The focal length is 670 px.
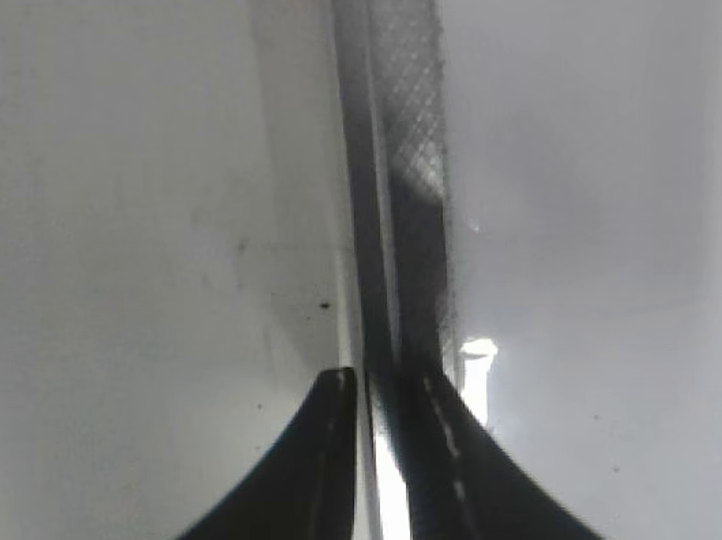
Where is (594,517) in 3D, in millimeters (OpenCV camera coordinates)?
(44, 47, 130)

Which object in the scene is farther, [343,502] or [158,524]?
[158,524]

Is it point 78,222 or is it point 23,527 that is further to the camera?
point 23,527

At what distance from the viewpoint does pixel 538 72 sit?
0.105m

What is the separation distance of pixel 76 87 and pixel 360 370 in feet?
0.218

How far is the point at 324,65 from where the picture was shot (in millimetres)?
101

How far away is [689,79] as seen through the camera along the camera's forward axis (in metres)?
0.105

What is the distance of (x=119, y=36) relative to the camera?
0.104 m

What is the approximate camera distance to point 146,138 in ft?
0.358

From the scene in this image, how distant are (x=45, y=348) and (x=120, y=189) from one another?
3.3cm

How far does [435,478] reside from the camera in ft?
0.280

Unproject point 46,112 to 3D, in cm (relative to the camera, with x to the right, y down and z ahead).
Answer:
(-5.1, -2.6, 10.8)

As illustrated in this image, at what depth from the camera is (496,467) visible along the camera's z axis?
85mm

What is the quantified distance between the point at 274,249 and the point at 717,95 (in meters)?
0.075

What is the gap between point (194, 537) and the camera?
2.78 inches

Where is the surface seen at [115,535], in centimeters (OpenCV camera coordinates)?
(-4.8, 5.2, 13.5)

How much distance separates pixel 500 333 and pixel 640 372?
27 millimetres

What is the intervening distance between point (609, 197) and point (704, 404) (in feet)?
0.142

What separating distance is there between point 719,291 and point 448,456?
0.062 metres

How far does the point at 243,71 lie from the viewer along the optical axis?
0.334ft

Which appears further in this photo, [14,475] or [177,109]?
[14,475]
